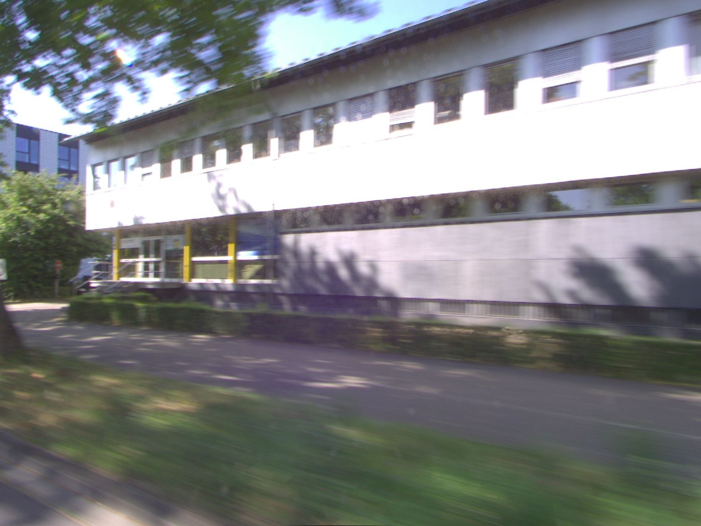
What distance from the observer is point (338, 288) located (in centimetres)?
1531

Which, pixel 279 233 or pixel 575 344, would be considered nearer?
pixel 575 344

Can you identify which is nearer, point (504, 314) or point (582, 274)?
point (582, 274)

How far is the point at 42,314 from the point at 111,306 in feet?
17.8

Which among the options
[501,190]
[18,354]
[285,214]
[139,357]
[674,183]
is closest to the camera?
[18,354]

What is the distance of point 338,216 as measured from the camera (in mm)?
16212

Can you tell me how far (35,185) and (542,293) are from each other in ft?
100

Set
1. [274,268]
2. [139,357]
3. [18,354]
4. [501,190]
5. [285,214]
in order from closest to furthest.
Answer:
1. [18,354]
2. [139,357]
3. [501,190]
4. [285,214]
5. [274,268]

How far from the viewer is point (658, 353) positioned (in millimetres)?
6390

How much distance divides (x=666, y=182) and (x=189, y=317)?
12.5 metres

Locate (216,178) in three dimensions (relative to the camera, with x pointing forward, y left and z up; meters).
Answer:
(18.08, 5.70, 3.43)

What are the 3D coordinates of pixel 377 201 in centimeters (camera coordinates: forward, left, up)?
(1437, -90, 194)

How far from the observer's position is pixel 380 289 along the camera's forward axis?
1440 cm

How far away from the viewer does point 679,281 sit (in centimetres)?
1035

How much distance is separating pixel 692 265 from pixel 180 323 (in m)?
12.9

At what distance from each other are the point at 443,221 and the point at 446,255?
1.03 metres

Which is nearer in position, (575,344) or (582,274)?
(575,344)

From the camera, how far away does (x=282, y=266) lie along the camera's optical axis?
16630mm

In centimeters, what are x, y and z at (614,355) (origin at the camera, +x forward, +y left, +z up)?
(665, -402, -136)

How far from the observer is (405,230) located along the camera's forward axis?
13.9 metres

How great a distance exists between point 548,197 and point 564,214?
2.02 meters

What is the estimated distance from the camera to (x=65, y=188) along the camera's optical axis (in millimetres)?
28153

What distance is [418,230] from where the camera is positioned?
13.8 metres
